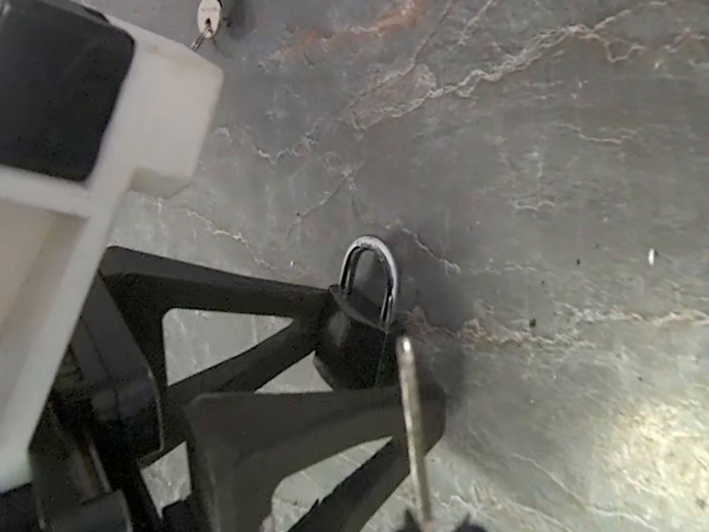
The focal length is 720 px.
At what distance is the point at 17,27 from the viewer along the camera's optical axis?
134 mm

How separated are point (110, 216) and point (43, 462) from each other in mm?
49

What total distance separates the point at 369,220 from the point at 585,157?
0.087 m

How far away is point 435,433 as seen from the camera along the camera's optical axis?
0.226 m

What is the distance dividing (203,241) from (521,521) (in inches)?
7.45

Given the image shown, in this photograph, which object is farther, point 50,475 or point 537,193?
point 537,193

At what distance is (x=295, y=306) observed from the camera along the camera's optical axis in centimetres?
25.0

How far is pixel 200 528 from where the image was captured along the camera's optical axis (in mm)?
170

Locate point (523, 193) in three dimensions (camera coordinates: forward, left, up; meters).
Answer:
(0.195, -0.048, 0.019)

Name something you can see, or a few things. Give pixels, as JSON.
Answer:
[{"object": "key", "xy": [413, 420]}]

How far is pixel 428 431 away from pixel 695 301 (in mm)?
92

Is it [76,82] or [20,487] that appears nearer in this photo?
[76,82]

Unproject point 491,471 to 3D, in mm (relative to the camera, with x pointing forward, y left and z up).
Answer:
(215, -41, -54)

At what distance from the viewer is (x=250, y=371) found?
25.6 cm

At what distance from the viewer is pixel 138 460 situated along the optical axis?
0.185 metres

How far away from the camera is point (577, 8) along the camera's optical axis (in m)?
0.175

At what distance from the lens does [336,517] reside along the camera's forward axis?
0.203 m
